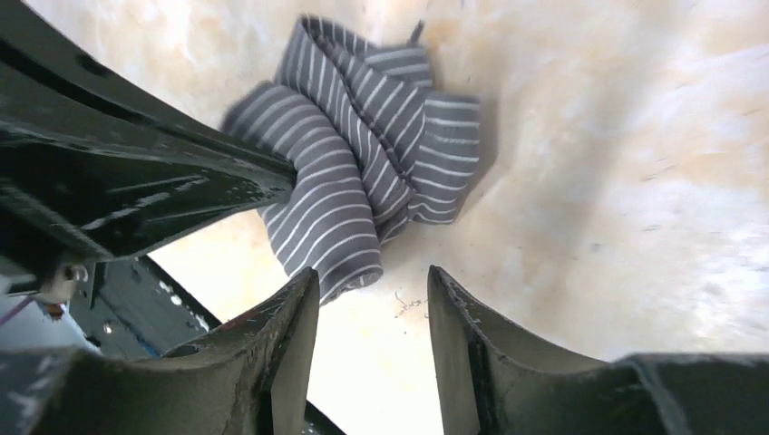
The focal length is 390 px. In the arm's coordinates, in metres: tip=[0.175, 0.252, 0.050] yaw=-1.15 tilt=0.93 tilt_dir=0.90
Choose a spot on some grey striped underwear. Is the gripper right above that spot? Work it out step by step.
Grey striped underwear: at (374, 135)
Going straight down, the gripper lands at: (378, 272)
Gap right in the picture: about -0.010 m
Gap up in the picture: about 0.055 m
Picture right, in the arm's axes = (cos(yaw), sin(yaw)) = (cos(-1.15), sin(-1.15)) = (0.408, -0.913)
Picture up, in the arm's axes = (-sin(yaw), cos(yaw)) = (0.913, 0.408)
Move = gap right * picture right + gap up * picture up = -0.010 * (0.408, -0.913) + 0.055 * (0.913, 0.408) = (0.046, 0.032) m
New position = tip + move = (0.175, 0.252) + (0.046, 0.032) = (0.221, 0.284) m
Distance to move = sqrt(0.046^2 + 0.032^2) = 0.056 m
Lined up (within 0.02 m)? 0.056 >= 0.02, so no
